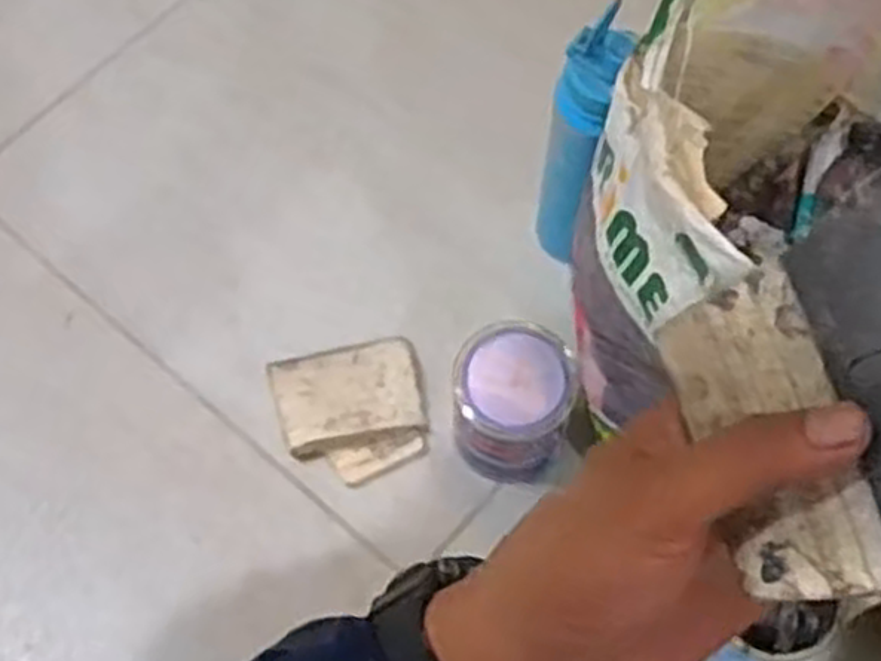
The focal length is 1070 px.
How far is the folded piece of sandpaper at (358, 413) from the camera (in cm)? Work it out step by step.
Edges: (281, 432), (425, 399)
Physical size ~ 13.5 cm
Size in pixels = sqrt((425 - 281)**2 + (432 - 399)**2) = 148 px
Distance from the camera = focal length * physical size / size in pixels = 1070 * 13.5 / 148 = 97.6 cm
